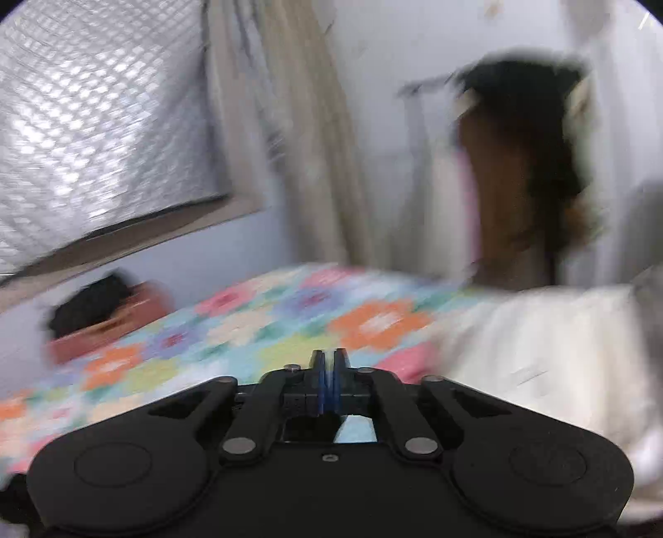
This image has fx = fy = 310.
[request] Tell me which of the spot at (125, 147) and the pale wall at (411, 45) is more distant from the lens.
[reply] the pale wall at (411, 45)
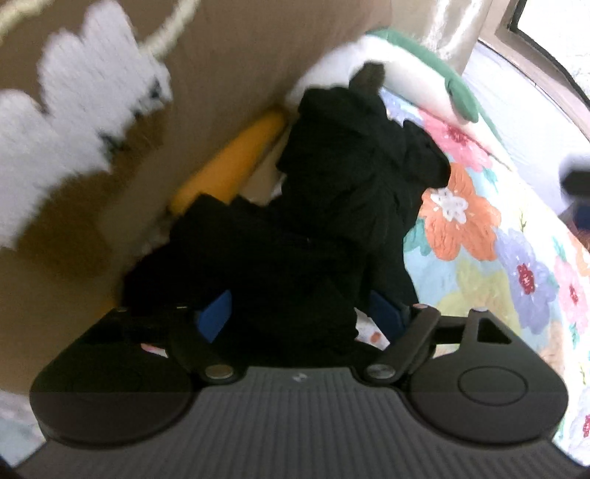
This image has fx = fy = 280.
[request] Tell me which of the orange roll at (229, 166) and the floral quilt at (479, 265) is more distant from the lens.
[reply] the floral quilt
